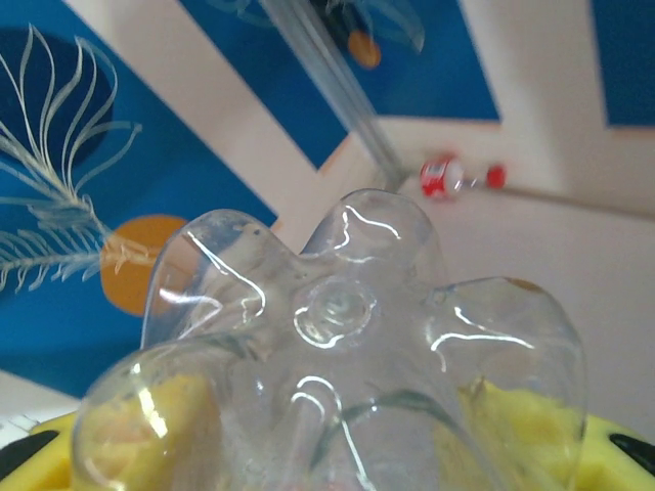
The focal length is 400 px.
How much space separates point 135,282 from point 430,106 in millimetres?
513

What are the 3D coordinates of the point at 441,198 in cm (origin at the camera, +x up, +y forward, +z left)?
(8.1, 69.9, -20.2)

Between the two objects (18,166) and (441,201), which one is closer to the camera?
(18,166)

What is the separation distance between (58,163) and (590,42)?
603 mm

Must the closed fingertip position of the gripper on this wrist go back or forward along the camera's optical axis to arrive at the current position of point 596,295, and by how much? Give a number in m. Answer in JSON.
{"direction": "forward", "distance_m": 0.371}

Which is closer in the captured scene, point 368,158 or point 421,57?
point 421,57

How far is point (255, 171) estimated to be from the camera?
656mm

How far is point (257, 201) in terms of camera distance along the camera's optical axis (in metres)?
0.67

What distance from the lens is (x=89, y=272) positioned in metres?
0.55

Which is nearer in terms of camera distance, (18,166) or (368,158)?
(18,166)

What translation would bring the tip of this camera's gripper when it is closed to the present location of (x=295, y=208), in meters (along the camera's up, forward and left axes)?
(0.100, 0.628, 0.055)

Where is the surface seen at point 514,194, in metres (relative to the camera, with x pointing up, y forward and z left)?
(0.078, 0.618, -0.291)

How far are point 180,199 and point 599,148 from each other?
554 mm

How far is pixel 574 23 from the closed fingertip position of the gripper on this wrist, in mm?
434

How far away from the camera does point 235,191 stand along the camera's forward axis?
2.120 ft

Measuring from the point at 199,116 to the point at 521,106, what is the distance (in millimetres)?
434

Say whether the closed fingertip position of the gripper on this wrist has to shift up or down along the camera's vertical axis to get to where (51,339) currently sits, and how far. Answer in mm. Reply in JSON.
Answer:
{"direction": "down", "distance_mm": 95}

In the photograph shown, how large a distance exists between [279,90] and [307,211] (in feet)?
0.70

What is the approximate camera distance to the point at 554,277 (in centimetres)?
50.5

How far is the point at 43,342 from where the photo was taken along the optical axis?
54.0 cm

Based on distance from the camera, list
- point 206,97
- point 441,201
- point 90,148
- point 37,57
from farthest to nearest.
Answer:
point 441,201, point 206,97, point 90,148, point 37,57

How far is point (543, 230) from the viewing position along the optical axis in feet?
1.81

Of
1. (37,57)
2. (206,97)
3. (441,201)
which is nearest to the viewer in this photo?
(37,57)

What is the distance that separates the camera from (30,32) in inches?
17.62

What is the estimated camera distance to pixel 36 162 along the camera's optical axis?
0.48 metres

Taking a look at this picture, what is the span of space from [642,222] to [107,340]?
735mm

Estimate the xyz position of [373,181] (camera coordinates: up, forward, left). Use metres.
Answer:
(0.129, 0.811, -0.096)
